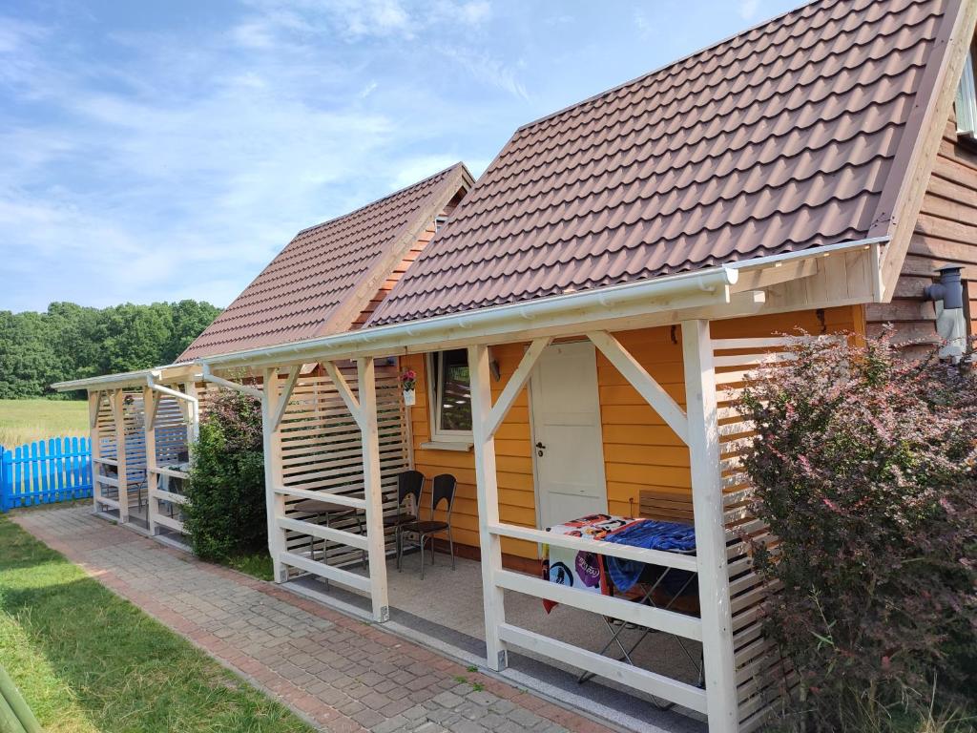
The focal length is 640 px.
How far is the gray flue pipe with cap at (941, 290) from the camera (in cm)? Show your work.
Edges: (947, 266), (947, 309)
Real size ~ 31.6 cm
Apparent size = 309 - 266 = 43 px
Depth = focal length * real size / apparent size = 640 * 31.6 / 43 = 470.3 cm
